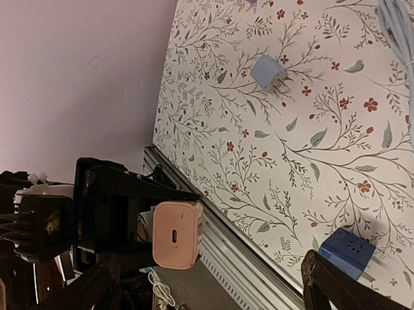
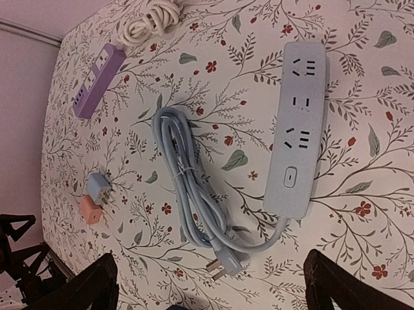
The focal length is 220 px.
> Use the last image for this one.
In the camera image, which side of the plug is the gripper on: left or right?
right
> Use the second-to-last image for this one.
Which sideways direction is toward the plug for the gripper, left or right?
right
